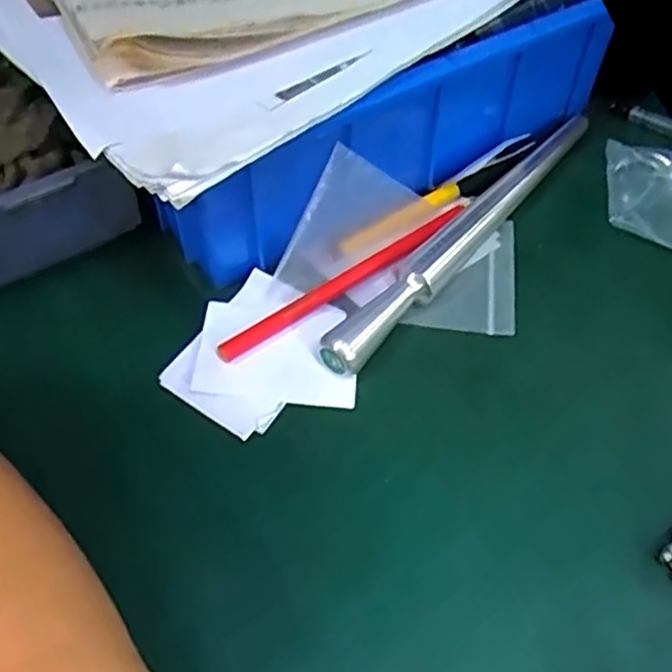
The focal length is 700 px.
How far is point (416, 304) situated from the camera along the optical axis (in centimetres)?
34.1

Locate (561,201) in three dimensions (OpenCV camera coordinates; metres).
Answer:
(0.126, -0.075, 0.389)

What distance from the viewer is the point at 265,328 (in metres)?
0.331

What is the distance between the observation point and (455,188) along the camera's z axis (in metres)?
0.387

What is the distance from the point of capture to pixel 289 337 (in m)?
0.331

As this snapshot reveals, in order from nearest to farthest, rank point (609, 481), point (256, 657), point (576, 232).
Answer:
1. point (256, 657)
2. point (609, 481)
3. point (576, 232)

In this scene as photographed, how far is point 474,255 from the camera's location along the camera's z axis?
36.3 cm

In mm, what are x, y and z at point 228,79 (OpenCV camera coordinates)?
(-48, -116, 314)

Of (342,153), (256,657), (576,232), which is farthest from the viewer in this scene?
(576,232)

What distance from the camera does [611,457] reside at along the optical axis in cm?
29.8

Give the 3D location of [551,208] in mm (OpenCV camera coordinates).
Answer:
(119, -71, 386)

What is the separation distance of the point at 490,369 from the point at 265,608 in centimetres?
14.6

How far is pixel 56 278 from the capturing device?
1.195 feet

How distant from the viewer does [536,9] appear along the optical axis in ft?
1.157

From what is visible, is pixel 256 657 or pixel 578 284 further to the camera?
pixel 578 284

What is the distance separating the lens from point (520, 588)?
265 millimetres

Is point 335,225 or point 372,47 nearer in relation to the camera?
point 372,47

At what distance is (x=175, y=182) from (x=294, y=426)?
116 mm

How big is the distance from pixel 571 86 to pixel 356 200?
159 mm

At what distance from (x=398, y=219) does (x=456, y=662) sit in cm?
22.0

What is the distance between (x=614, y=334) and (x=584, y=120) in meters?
0.158

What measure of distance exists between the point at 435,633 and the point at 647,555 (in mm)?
90
